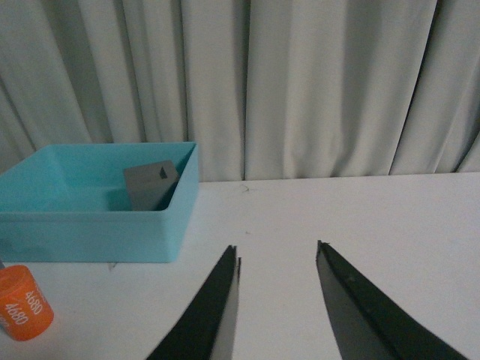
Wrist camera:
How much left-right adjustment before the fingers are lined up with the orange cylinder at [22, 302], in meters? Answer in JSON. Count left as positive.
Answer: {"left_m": 0.249}
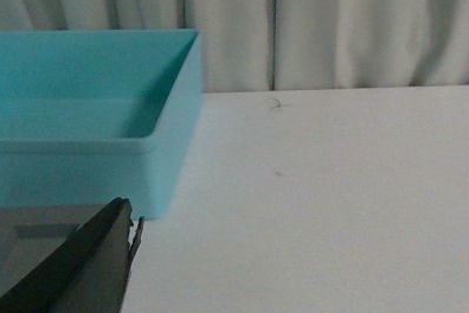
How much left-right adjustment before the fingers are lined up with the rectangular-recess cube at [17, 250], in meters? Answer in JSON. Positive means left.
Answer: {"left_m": 0.190}
